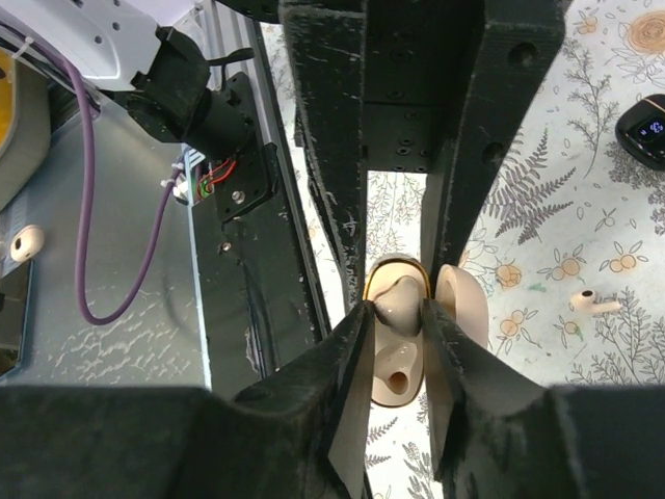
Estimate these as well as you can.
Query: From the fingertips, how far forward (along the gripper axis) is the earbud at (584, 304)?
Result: 8.3 cm
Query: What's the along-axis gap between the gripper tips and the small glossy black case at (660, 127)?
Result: 17.5 cm
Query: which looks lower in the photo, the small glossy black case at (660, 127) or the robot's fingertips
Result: The robot's fingertips
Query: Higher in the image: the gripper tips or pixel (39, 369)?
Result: The gripper tips
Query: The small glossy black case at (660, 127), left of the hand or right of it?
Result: Right
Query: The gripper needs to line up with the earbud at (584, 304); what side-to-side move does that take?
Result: 12.3 cm right
